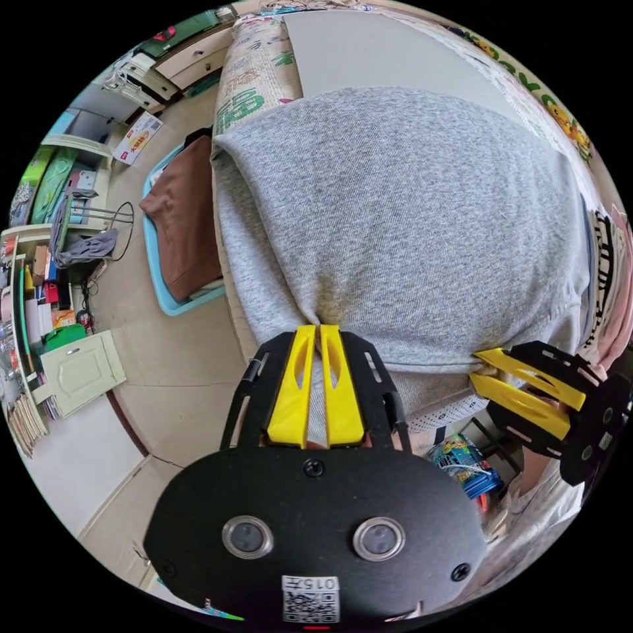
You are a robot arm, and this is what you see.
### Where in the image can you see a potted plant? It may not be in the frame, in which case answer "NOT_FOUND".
NOT_FOUND

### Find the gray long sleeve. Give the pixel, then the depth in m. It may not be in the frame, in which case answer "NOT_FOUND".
column 408, row 218, 0.13 m

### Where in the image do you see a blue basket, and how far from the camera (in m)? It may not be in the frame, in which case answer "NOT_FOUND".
column 159, row 276, 0.43 m

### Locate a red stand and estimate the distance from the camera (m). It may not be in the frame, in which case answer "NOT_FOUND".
NOT_FOUND

